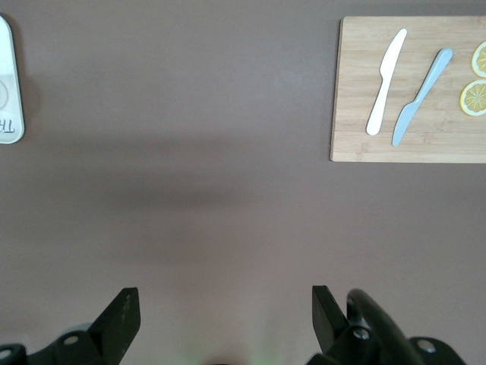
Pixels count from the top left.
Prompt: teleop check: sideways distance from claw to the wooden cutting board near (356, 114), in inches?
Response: 8.3 in right or so.

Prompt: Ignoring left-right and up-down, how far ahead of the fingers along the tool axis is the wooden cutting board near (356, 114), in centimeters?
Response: 36.6 cm.

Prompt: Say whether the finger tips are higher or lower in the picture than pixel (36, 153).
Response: In the picture, the finger tips appear lower than pixel (36, 153).

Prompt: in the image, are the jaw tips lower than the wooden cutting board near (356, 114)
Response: Yes.

